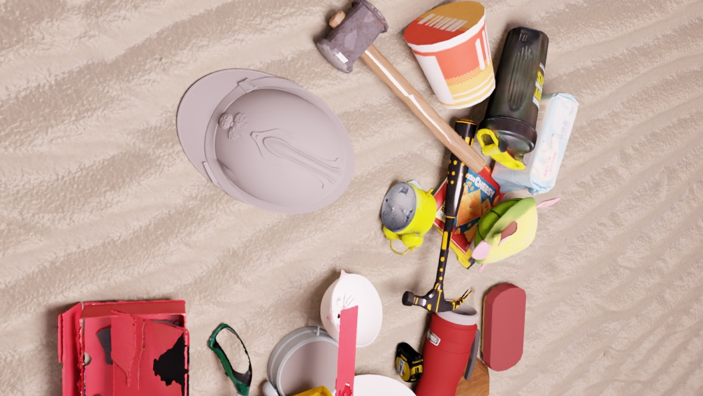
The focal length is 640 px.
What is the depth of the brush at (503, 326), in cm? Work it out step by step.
Edge pixels: (505, 282), (501, 371)
Actual span across the line of sight ≈ 17.1 cm
Apparent span = √((505 − 501)² + (371 − 282)²) = 89 px
Depth = focal length × actual span / apparent span = 640 × 17.1 / 89 = 123.0 cm
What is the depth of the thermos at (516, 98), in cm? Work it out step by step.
Edge pixels: (538, 30), (498, 162)
Actual span across the line of sight ≈ 22.5 cm
Apparent span = √((538 − 498)² + (162 − 30)²) = 138 px
Depth = focal length × actual span / apparent span = 640 × 22.5 / 138 = 104.3 cm
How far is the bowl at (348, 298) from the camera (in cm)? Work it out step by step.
Edge pixels: (357, 274), (357, 347)
Actual span across the line of sight ≈ 11.6 cm
Apparent span = 347 − 274 = 73 px
Depth = focal length × actual span / apparent span = 640 × 11.6 / 73 = 101.7 cm
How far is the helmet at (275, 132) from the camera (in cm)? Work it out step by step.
Edge pixels: (178, 139), (350, 139)
Actual span across the line of sight ≈ 23.2 cm
Apparent span = 350 − 178 = 172 px
Depth = focal length × actual span / apparent span = 640 × 23.2 / 172 = 86.3 cm
